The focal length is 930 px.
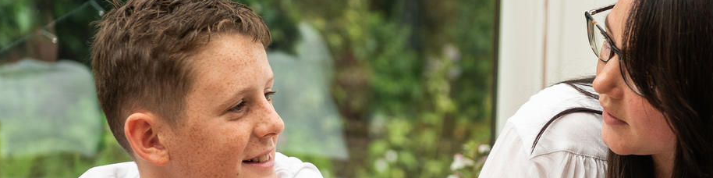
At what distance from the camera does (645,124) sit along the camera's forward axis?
1.26m

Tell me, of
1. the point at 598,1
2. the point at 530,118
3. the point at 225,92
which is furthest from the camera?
the point at 598,1

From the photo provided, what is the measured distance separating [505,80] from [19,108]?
1.39m

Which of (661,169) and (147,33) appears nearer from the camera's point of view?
(147,33)

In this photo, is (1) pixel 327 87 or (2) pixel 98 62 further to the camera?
(1) pixel 327 87

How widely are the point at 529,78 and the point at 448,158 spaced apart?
370 millimetres

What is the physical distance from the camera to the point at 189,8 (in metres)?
1.23

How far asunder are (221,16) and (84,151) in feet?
4.88

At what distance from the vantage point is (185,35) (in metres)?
1.21

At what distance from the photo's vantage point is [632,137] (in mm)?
1273

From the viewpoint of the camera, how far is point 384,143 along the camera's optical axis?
2.89 meters

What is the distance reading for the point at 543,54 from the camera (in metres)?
2.72

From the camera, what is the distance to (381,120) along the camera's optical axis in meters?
2.88

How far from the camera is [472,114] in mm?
2918

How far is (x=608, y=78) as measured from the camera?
125 centimetres

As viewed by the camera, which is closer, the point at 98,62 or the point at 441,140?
the point at 98,62

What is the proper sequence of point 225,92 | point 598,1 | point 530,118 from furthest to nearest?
point 598,1 → point 530,118 → point 225,92

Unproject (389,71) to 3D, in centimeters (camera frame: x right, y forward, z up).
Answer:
(10, 287, 5)

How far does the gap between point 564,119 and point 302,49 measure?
4.72 ft

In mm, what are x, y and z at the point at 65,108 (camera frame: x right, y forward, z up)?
(-790, 2556, -52)

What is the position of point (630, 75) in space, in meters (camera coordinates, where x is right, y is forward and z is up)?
(0.36, 1.22, 0.02)

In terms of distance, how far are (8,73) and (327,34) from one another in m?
0.89

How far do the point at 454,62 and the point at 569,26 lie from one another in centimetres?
42
